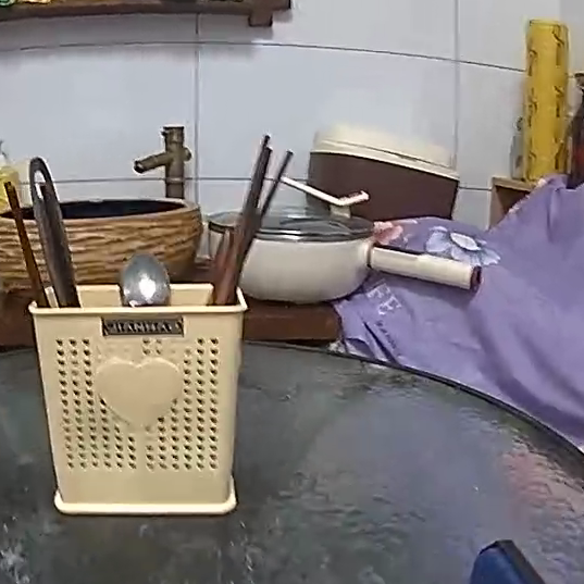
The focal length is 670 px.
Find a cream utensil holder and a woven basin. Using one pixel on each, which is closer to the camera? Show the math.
Cream utensil holder: at (135, 384), depth ≈ 45.4 cm
Woven basin: at (104, 232), depth ≈ 101.0 cm
Depths: 45.4 < 101.0
Answer: cream utensil holder
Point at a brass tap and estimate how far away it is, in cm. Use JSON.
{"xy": [172, 159], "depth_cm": 131.2}
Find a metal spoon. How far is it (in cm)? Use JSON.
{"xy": [141, 276], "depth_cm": 49.9}
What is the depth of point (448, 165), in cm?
126.6
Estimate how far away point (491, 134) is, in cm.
142.1
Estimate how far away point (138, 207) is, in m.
1.323
